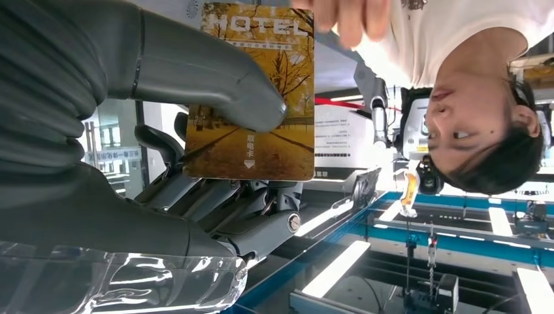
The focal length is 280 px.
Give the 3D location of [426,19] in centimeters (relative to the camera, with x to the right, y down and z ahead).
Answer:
(29.4, -27.4, 54.3)

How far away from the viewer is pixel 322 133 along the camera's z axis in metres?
6.480

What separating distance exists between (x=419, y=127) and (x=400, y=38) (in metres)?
1.209

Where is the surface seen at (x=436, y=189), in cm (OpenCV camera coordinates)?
(100.5, 18.0, 175.5)

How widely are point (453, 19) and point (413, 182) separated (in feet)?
4.493

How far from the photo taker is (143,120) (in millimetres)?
3317

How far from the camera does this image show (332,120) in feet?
20.944

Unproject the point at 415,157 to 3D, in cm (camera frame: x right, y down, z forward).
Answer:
(85.8, -2.0, 172.8)

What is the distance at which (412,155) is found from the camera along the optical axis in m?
1.722

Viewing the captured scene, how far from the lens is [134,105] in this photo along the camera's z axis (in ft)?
11.109

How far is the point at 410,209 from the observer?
173.8 cm

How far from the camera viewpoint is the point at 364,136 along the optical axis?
607.5 centimetres

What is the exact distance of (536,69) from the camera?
80.42 inches

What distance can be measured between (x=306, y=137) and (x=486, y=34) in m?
0.576

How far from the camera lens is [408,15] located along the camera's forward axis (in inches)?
21.87

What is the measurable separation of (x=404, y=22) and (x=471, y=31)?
0.389 ft

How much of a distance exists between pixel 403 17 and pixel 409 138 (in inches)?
49.89
